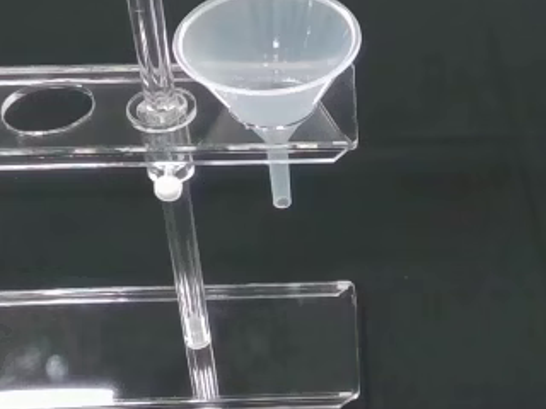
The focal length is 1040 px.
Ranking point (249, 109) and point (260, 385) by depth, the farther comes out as point (260, 385).
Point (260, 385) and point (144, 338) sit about 8.4 cm from each other.
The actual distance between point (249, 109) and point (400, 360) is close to 22.1 cm.
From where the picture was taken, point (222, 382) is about 63.2 cm away.
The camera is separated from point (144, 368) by 64.3 cm.
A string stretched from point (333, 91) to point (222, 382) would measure 20.4 cm.
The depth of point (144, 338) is 66.2 cm.
